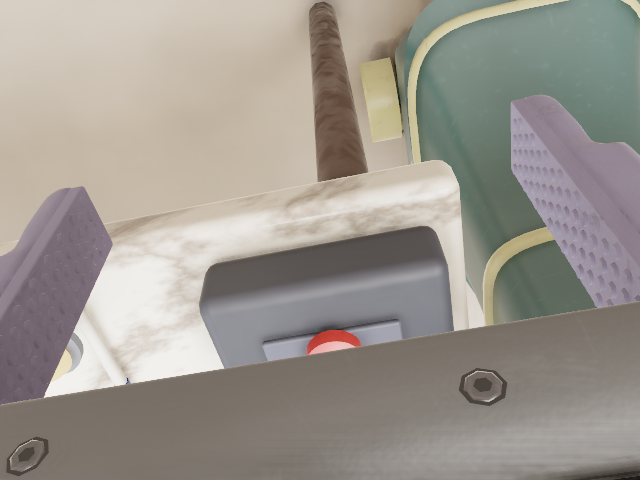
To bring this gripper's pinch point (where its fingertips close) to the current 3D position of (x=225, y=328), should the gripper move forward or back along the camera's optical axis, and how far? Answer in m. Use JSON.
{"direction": "forward", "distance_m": 0.213}

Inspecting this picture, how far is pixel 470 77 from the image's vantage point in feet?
2.607

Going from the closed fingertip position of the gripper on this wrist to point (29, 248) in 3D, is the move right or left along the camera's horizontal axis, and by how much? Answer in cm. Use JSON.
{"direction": "left", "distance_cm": 5.9}

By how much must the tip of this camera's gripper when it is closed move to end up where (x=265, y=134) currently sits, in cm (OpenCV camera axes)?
(-10.5, -19.8, 101.3)

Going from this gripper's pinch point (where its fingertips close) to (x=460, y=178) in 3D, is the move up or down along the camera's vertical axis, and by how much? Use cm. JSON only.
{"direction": "up", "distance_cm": 6.8}

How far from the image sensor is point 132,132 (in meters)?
1.153

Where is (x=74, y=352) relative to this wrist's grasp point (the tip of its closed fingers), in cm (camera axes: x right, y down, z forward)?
(-15.0, 8.8, 21.2)

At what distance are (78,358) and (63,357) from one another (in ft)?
0.046

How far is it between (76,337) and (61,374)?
2.4 centimetres

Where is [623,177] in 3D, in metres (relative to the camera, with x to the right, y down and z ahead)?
(0.055, -0.011, 0.104)

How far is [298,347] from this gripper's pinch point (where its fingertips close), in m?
0.233

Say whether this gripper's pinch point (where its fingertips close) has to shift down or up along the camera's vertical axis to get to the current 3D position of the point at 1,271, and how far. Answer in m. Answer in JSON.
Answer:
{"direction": "down", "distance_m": 0.023}

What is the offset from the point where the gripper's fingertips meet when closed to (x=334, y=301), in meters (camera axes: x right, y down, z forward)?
(0.015, 0.055, 0.203)

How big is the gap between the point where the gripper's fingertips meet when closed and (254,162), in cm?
106.7

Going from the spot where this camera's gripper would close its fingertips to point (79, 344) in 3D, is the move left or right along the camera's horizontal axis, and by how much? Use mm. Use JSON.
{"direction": "left", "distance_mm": 148}

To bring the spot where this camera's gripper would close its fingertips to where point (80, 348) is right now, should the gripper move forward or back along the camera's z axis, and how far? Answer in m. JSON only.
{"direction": "forward", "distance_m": 0.214}

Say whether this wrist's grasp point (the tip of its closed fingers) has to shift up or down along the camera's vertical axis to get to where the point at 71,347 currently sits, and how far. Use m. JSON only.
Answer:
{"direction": "down", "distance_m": 0.085}

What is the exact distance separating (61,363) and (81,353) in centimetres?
1.6

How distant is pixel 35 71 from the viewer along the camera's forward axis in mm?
1076

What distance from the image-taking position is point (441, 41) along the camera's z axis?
80.0 centimetres
